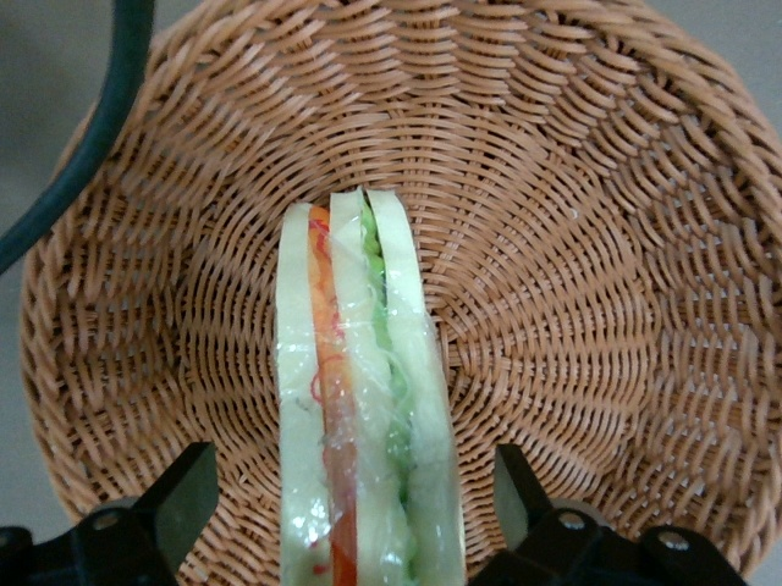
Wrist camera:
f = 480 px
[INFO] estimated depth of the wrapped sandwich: 0.125 m
